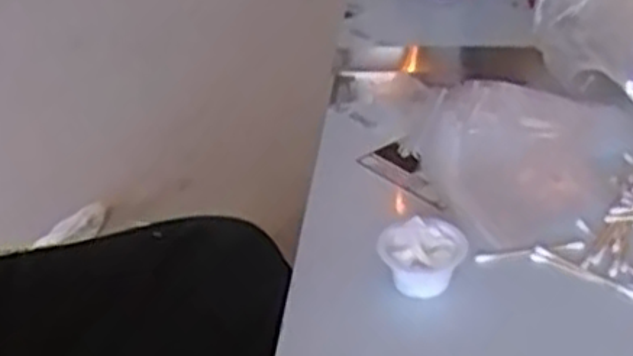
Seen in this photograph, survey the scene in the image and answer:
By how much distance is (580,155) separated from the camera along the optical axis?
65.5 cm

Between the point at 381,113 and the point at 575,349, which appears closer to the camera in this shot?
the point at 575,349

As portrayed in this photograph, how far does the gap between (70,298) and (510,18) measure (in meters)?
0.560

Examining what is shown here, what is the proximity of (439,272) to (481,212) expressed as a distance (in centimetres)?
9.5

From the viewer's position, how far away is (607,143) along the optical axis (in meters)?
0.667

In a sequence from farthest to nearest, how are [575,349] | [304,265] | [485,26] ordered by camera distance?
[485,26] → [304,265] → [575,349]

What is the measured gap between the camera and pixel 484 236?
0.590 metres

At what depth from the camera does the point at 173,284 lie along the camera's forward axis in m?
0.596

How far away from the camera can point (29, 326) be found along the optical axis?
0.618 metres

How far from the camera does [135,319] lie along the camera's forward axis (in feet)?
1.991

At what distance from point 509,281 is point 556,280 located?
1.16 inches

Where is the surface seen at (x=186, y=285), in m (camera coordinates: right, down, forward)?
(-0.087, 0.072, 0.594)

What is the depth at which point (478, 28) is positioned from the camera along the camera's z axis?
0.959 meters

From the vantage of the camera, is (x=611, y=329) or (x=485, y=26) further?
(x=485, y=26)

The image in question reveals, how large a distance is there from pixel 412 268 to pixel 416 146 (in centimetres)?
17.6

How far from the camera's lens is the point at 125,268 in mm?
602

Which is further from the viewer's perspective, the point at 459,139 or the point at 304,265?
the point at 459,139

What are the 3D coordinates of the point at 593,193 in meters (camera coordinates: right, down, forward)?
(0.195, 0.011, 0.620)

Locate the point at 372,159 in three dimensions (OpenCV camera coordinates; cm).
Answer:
(4.3, -1.4, 67.3)

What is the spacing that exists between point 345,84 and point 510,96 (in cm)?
14.8

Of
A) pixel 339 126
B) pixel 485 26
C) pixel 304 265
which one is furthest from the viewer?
pixel 485 26

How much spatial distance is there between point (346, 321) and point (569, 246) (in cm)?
15.4

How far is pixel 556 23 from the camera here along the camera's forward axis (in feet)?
2.527
